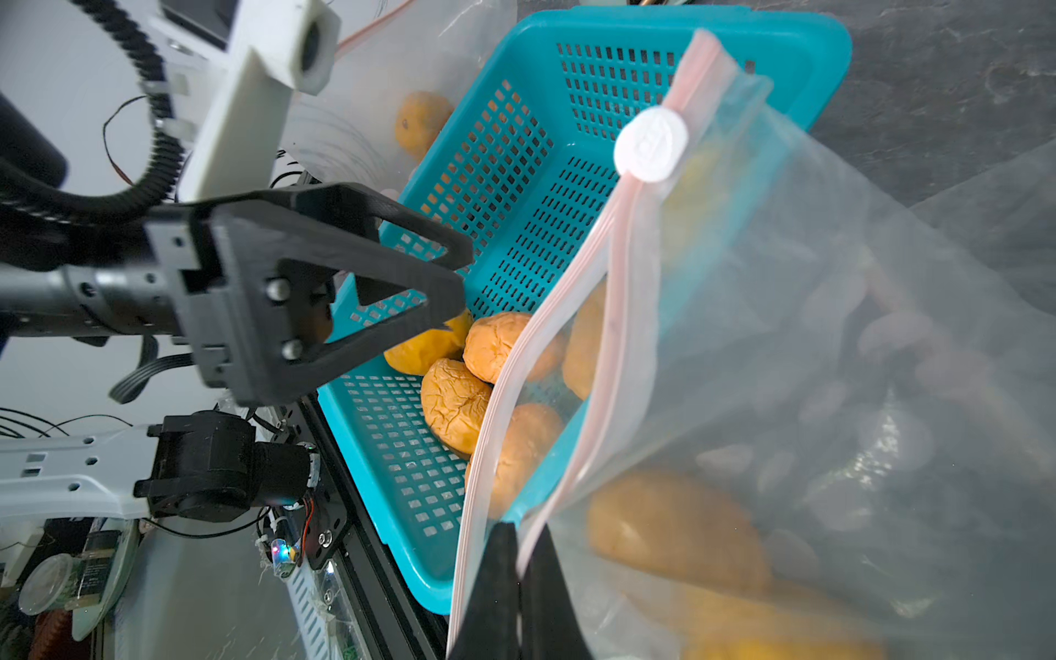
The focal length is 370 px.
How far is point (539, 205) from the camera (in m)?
0.380
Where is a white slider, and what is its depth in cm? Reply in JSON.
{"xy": [650, 145], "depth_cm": 8.8}
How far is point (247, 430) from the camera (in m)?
0.377
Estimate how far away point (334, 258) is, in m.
0.126
